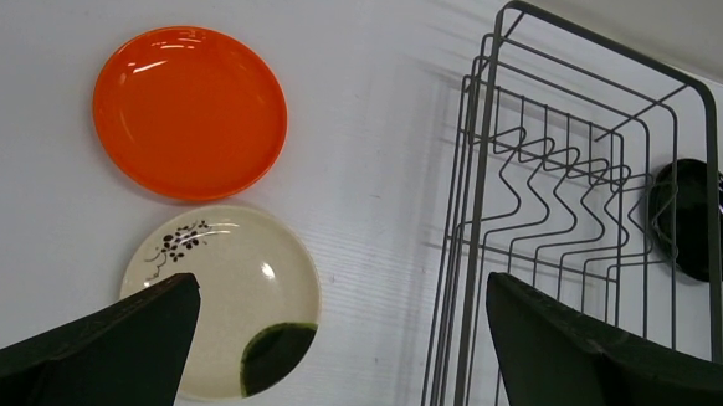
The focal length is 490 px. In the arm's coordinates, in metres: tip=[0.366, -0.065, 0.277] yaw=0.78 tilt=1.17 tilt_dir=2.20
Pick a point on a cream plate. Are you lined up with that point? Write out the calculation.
Cream plate: pixel (250, 263)
Spot straight below the gripper: (241, 328)
Gap right in the picture ≈ 0.004 m
Gap up in the picture ≈ 0.052 m
Picture right, in the arm's axes = (cos(yaw), sin(yaw)) = (cos(0.78), sin(0.78)) = (0.711, 0.703)
Picture up, in the arm's axes = (-sin(yaw), cos(yaw)) = (-0.703, 0.711)
Move = gap right · picture right + gap up · picture up = 0.004 · (0.711, 0.703) + 0.052 · (-0.703, 0.711) = (-0.034, 0.040) m
Goal = tip + move = (0.366, -0.065) + (-0.034, 0.040) = (0.332, -0.025) m
Distance to move = √((-0.034)² + 0.040²) = 0.052 m
Lined up (within 0.02 m)? 0.052 ≥ 0.02, so no
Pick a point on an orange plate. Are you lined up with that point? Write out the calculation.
Orange plate: pixel (189, 111)
Spot straight below the gripper: (241, 328)
Gap right in the picture ≈ -0.054 m
Gap up in the picture ≈ 0.177 m
Picture right, in the arm's axes = (cos(yaw), sin(yaw)) = (cos(0.78), sin(0.78)) = (0.711, 0.703)
Picture up, in the arm's axes = (-sin(yaw), cos(yaw)) = (-0.703, 0.711)
Move = gap right · picture right + gap up · picture up = -0.054 · (0.711, 0.703) + 0.177 · (-0.703, 0.711) = (-0.163, 0.088) m
Goal = tip + move = (0.366, -0.065) + (-0.163, 0.088) = (0.203, 0.023) m
Distance to move = √((-0.163)² + 0.088²) = 0.185 m
Lined up (within 0.02 m)? 0.185 ≥ 0.02, so no
